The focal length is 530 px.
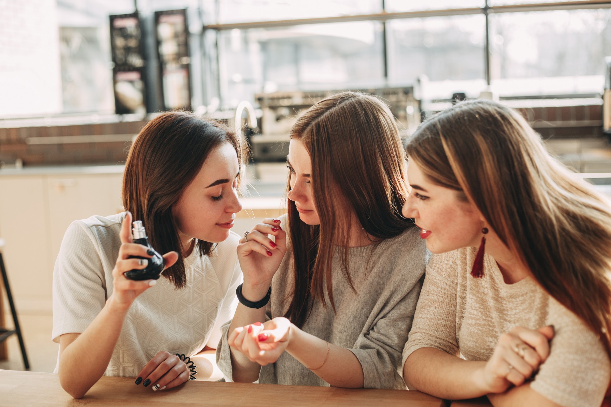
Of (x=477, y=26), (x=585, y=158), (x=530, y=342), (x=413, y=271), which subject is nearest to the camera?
(x=530, y=342)

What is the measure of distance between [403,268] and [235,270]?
0.50 m

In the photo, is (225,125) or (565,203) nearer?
(565,203)

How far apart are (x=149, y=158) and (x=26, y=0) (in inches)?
161

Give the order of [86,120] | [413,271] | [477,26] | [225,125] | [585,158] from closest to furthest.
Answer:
[413,271]
[225,125]
[585,158]
[477,26]
[86,120]

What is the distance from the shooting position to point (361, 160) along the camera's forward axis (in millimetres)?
1235

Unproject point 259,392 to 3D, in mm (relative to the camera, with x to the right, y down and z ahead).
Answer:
(-85, 348, 981)

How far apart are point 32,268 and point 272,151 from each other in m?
2.03

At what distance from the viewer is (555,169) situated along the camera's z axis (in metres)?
0.94

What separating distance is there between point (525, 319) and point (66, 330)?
921 mm

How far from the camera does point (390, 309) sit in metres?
1.17

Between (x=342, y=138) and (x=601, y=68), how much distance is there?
10.9ft

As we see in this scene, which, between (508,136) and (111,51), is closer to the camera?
(508,136)

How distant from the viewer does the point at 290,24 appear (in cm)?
343

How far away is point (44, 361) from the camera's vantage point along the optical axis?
116 inches

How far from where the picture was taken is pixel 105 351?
102 cm

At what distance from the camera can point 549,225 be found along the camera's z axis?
0.86 metres

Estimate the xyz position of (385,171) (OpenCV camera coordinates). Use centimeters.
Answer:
(19, -8, 126)

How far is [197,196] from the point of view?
52.1 inches

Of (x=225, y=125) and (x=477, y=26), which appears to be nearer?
(x=225, y=125)

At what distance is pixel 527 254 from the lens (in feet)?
2.86

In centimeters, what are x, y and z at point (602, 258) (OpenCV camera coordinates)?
(49, 9, 87)

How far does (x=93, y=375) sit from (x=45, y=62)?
4.34 m
